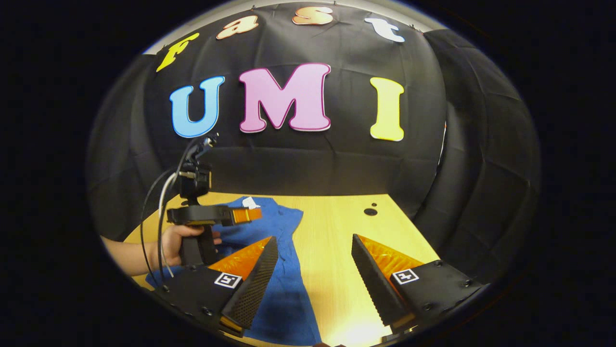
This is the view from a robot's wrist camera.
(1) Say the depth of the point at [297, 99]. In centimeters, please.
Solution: About 49.8 cm
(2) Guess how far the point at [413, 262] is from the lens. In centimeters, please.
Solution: About 7.5 cm
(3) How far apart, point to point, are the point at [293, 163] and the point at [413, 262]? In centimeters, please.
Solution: About 58.6 cm
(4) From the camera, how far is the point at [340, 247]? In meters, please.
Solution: About 0.387 m
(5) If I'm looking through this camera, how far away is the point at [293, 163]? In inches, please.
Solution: About 24.7 in
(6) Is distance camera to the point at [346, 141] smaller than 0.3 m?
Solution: No
